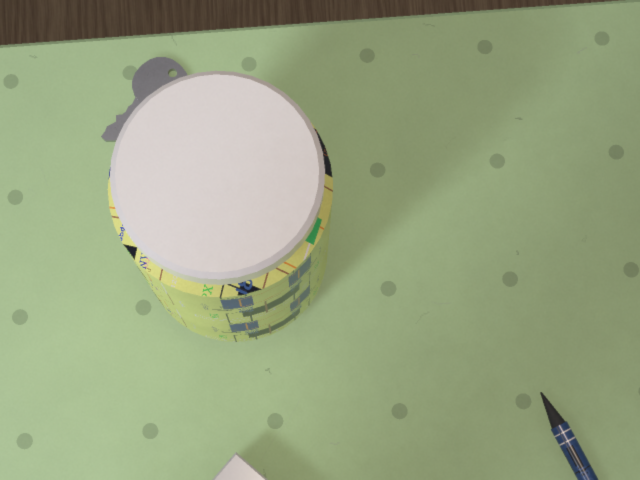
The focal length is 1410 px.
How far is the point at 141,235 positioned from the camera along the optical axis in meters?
0.465

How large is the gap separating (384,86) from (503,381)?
0.460ft

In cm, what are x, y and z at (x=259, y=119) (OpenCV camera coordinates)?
(-2.0, -4.0, 47.3)

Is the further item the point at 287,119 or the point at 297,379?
the point at 297,379

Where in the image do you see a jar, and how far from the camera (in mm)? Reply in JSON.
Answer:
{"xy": [224, 203], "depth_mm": 467}

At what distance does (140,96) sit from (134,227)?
6.60 inches

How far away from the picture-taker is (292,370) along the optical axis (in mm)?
601

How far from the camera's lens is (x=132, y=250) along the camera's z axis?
48.3 cm

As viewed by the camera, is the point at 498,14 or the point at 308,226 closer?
the point at 308,226

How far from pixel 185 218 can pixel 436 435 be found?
0.184m

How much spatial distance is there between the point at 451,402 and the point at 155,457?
0.127 meters

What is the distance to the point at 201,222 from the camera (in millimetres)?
466

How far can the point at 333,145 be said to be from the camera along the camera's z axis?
621 millimetres

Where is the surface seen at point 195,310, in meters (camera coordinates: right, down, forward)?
(-0.046, 0.026, 0.521)

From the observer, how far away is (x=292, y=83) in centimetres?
62.6

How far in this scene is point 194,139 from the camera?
471mm

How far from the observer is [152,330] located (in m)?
0.604

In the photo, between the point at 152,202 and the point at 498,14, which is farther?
the point at 498,14
